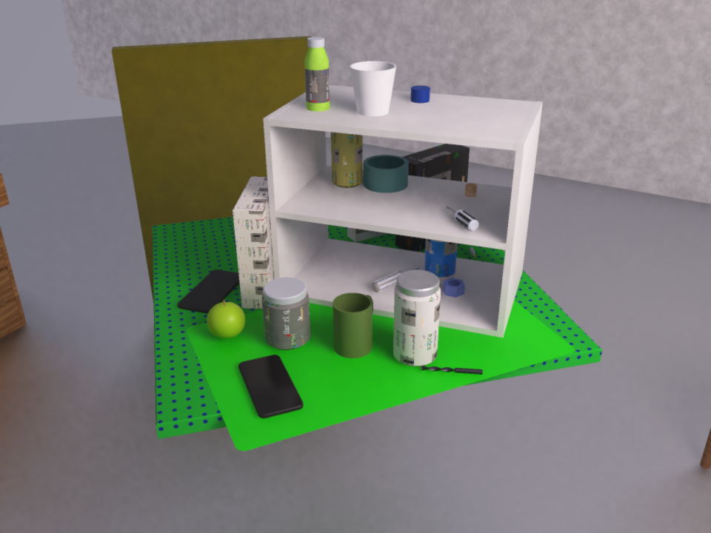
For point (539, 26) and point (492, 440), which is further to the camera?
point (539, 26)

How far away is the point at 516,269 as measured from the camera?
134.8 centimetres

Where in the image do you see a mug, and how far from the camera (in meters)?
(352, 325), 1.199 meters

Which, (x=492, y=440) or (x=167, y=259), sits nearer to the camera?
(x=167, y=259)

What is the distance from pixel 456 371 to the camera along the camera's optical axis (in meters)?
1.189

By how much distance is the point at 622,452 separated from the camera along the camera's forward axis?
83.70 inches

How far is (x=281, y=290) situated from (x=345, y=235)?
0.471m

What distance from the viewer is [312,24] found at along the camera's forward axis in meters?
4.546

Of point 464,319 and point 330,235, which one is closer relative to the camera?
point 464,319

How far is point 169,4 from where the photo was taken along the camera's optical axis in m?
5.060

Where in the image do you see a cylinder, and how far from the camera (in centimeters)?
[470,189], 137.6 centimeters

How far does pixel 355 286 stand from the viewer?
1.433 m

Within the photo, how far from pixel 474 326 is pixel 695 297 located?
2.023 meters

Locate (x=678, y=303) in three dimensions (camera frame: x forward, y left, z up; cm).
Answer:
(288.3, -132.5, -15.3)

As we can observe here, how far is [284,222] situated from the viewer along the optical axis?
54.09 inches

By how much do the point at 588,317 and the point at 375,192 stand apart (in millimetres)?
1682

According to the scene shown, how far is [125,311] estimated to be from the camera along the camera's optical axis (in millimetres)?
2862

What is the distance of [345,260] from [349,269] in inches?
1.64

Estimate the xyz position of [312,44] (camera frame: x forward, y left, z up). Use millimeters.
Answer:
(1237, 75, 390)
